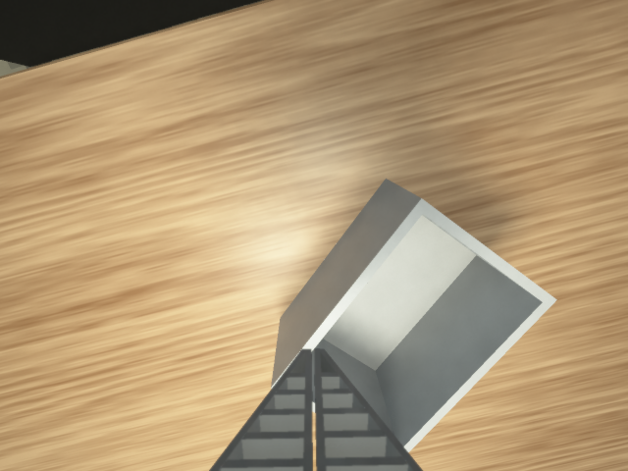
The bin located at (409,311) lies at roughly 28 cm from the camera.
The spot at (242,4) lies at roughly 100 cm from the camera.
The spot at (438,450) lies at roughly 33 cm from the camera.
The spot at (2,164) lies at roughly 25 cm from the camera.
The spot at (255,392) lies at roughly 31 cm from the camera.
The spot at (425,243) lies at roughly 27 cm from the camera.
